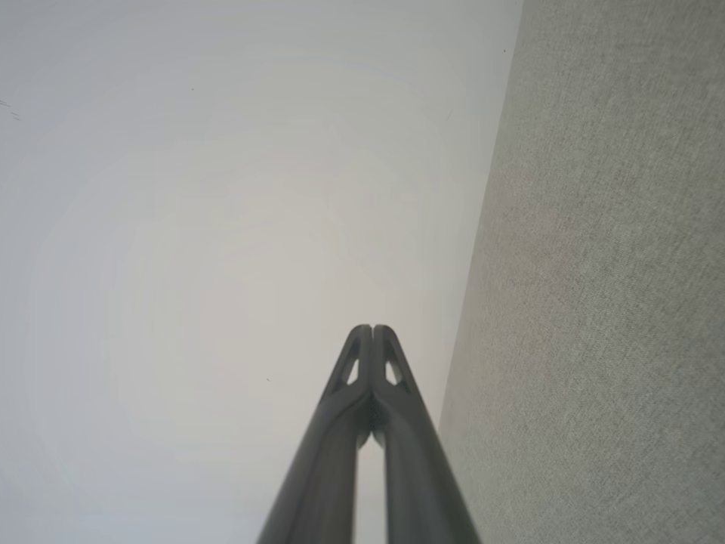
Let me know the depth of pixel <592, 512>. (Unit: millimetres) Digits only. Answer: 177
Let me know the depth of pixel <396, 24>. (Unit: millimetres) Digits only. Answer: 512
Let me know the depth of pixel <641, 388>. (Unit: millimetres) Digits only. Answer: 151
